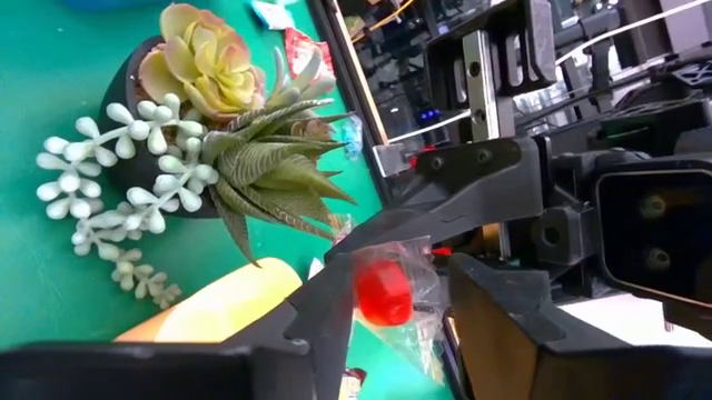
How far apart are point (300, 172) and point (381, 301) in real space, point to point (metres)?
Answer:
0.078
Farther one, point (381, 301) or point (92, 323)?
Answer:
point (92, 323)
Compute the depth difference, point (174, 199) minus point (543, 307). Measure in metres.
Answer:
0.091
